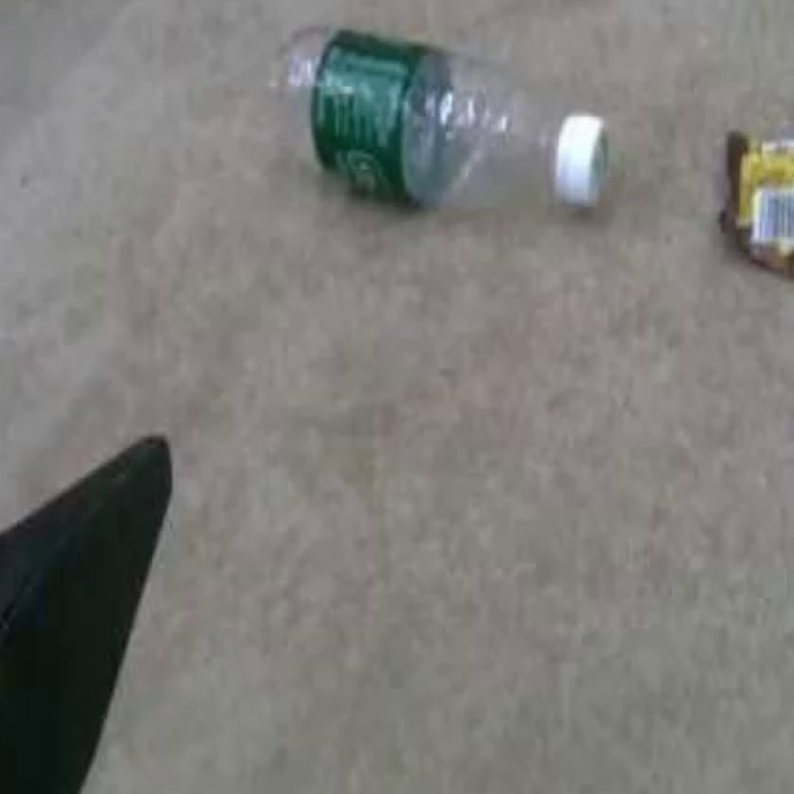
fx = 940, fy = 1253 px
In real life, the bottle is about 149 mm long.
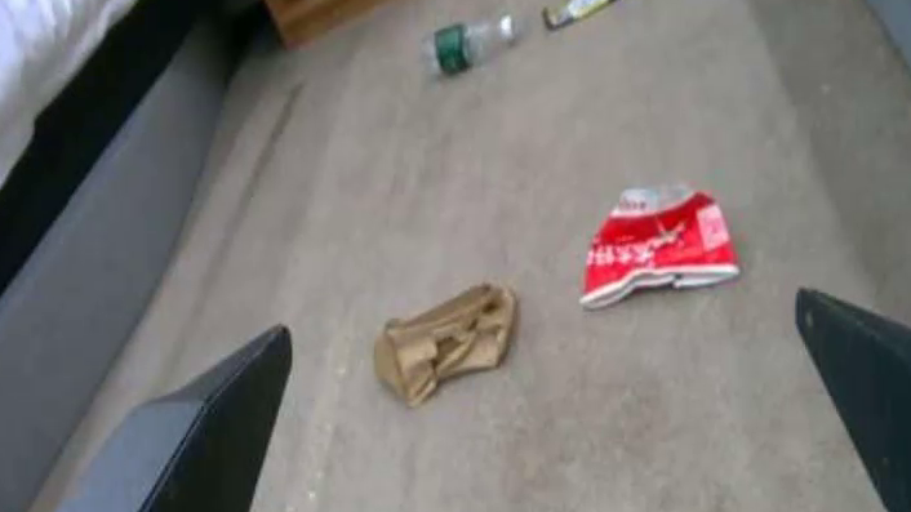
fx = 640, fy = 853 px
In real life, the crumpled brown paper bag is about 180 mm long.
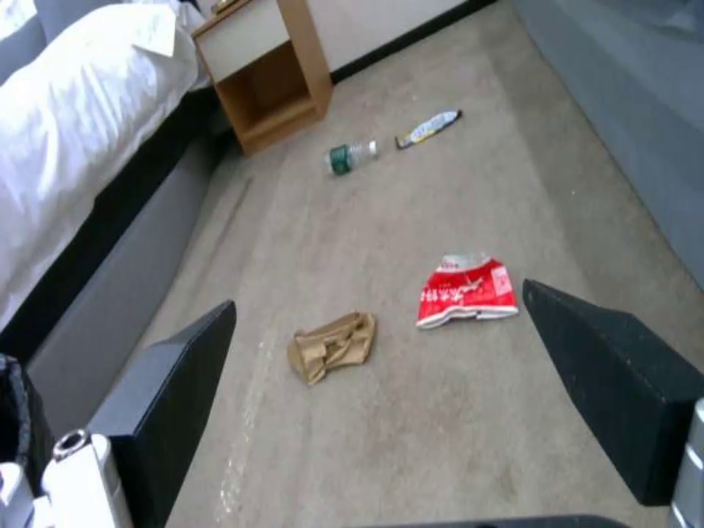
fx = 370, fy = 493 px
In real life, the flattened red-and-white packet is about 150 mm long.
